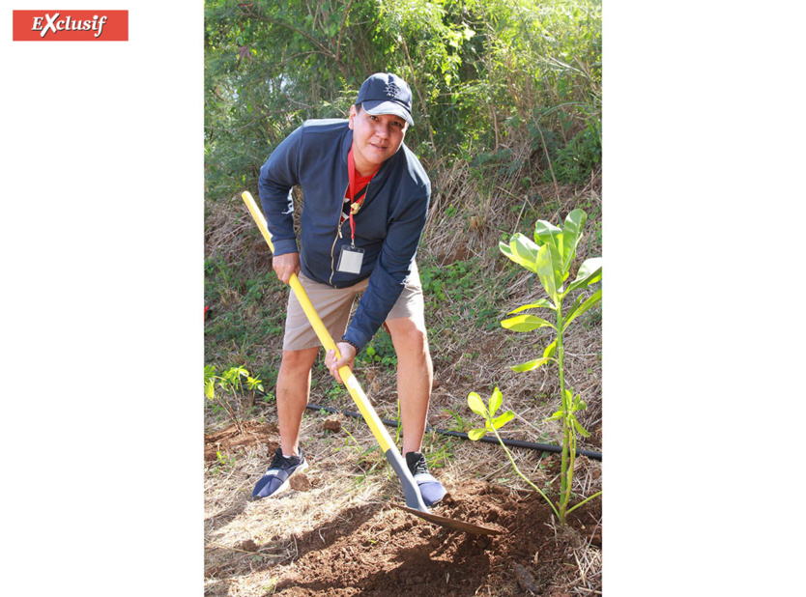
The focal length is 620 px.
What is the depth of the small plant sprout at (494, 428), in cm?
165.8
